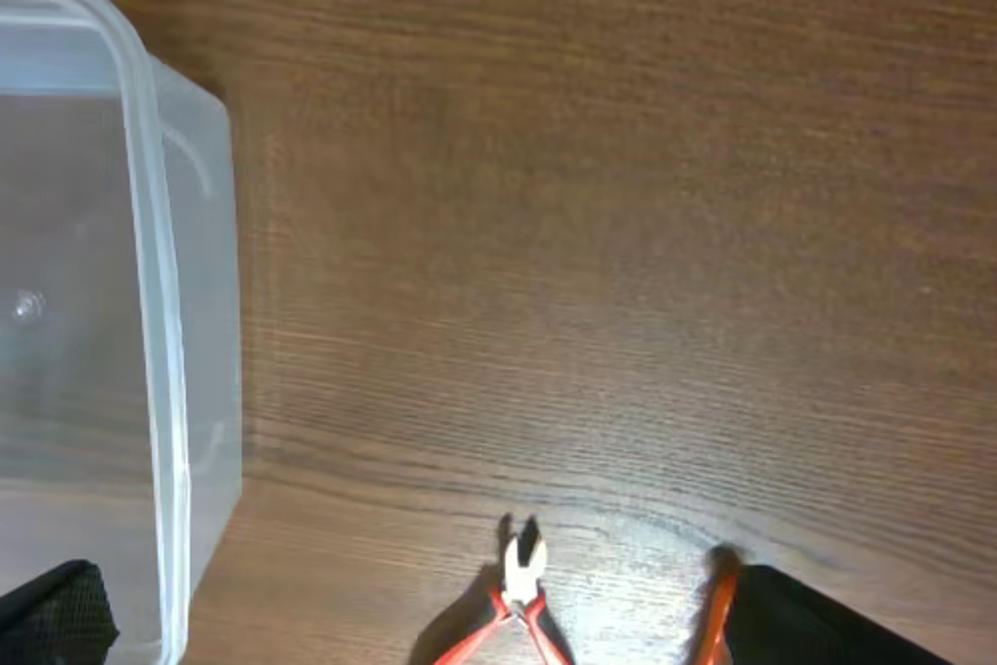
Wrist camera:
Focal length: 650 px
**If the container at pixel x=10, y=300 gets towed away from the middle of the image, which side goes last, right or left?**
right

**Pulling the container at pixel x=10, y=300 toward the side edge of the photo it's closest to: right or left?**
left

